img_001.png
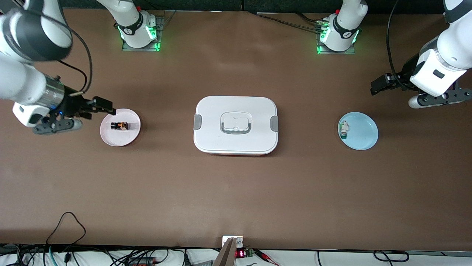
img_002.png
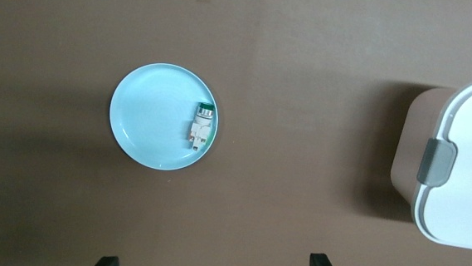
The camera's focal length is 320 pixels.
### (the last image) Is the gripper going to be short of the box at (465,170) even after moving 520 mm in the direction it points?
nope

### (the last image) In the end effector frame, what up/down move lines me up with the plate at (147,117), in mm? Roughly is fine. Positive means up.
67

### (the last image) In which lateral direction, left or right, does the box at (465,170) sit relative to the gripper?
right

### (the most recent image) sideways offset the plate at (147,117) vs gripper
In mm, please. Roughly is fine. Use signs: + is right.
-146

